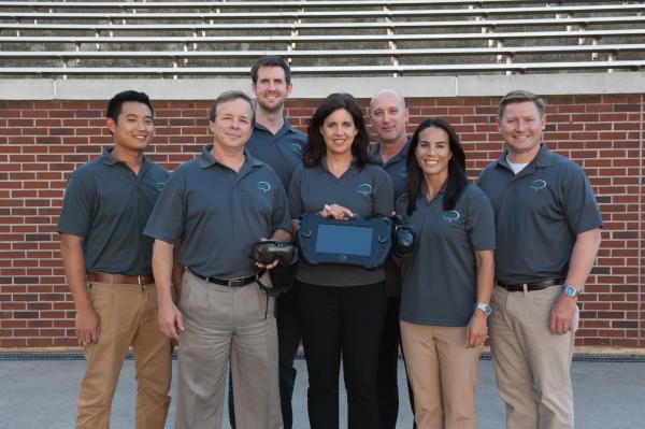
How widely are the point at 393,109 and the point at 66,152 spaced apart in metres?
3.31

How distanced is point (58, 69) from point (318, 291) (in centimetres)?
439

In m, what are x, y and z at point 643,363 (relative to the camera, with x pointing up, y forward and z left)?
(-1.21, 5.09, -2.61)

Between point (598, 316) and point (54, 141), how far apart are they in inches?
195

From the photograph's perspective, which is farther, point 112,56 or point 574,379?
point 112,56

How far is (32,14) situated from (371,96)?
4.07 m

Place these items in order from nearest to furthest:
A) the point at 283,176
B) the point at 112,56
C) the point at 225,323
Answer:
1. the point at 225,323
2. the point at 283,176
3. the point at 112,56

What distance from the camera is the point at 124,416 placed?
13.5 feet

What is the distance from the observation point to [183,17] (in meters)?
7.08

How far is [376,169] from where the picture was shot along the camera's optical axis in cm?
318

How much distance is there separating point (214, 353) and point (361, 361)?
0.72m

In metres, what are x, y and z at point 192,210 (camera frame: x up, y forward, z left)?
(0.02, 2.96, 0.61)

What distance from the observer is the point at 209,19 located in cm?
727

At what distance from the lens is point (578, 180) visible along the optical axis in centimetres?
302

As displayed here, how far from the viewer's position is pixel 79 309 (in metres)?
3.10

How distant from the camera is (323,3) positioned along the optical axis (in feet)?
24.0

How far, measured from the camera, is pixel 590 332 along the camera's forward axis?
212 inches

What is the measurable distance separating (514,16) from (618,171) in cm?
260

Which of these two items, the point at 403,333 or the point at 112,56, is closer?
the point at 403,333

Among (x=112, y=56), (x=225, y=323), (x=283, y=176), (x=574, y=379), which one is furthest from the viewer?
(x=112, y=56)

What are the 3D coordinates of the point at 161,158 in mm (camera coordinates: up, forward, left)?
(491, 5504, 1412)

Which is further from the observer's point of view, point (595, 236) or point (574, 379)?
point (574, 379)

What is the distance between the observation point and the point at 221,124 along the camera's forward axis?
3.01 metres
